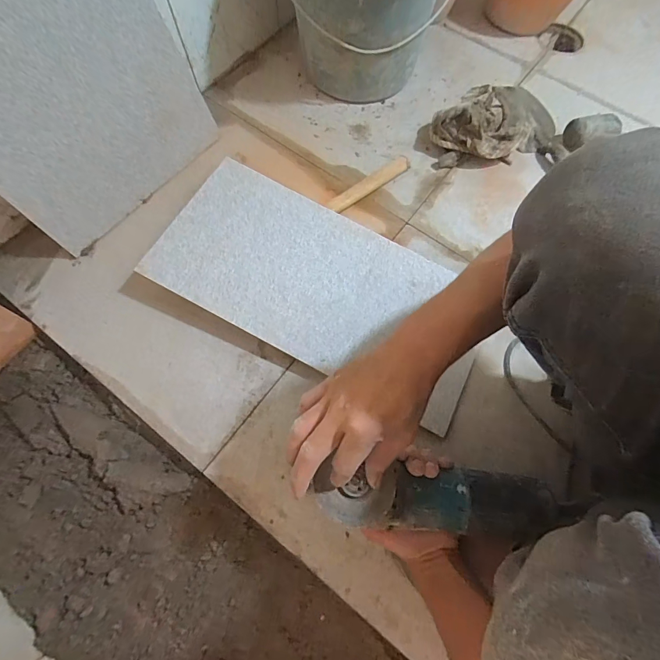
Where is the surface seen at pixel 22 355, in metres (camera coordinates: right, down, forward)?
(-0.465, 0.035, 0.605)

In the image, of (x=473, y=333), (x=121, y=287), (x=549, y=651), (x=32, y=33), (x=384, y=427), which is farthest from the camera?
(x=121, y=287)

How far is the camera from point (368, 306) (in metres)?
0.582

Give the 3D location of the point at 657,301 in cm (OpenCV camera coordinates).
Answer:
(16.5, -1.5, 18.8)

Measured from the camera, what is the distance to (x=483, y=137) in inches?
26.18

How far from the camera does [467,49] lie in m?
0.792

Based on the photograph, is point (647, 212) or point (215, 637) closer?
point (647, 212)

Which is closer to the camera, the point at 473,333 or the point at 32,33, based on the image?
the point at 473,333

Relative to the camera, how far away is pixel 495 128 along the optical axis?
2.167 ft

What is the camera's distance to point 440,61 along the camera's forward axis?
0.778 m

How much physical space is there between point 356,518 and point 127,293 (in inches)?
18.85

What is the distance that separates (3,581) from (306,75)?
3.071 feet

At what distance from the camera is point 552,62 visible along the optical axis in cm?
79.1

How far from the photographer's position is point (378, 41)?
0.614 m

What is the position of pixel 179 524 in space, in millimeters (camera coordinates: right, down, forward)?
(-197, 254, 538)

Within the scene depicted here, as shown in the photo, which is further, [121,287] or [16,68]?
[121,287]

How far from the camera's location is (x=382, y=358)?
0.347 metres

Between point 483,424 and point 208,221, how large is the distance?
1.680 ft

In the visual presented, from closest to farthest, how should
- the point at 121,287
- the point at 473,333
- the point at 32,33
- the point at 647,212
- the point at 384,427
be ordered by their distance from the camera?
the point at 647,212 → the point at 384,427 → the point at 473,333 → the point at 32,33 → the point at 121,287

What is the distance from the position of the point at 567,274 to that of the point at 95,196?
2.150 feet

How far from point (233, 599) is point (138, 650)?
117 millimetres

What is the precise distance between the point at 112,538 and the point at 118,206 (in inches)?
19.26

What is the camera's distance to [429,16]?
0.596 m
